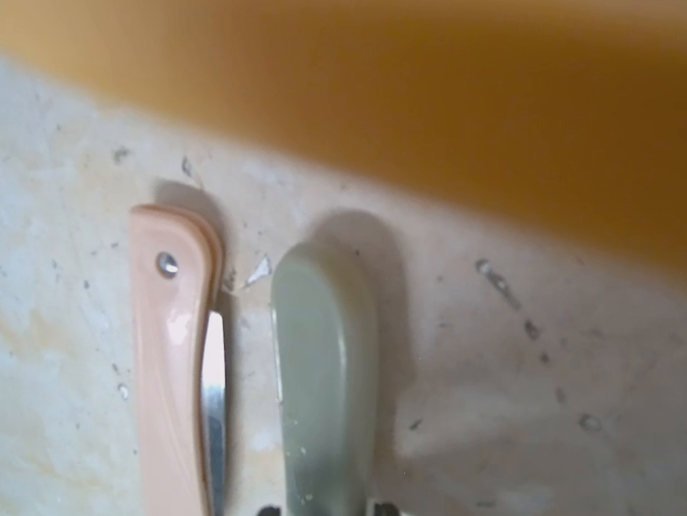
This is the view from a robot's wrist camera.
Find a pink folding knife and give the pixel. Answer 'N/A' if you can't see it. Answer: column 174, row 391
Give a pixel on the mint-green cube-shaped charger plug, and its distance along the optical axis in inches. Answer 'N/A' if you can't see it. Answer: N/A
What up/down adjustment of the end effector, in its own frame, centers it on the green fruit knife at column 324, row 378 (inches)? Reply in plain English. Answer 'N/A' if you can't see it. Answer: 1.1 inches up relative to the gripper axis.
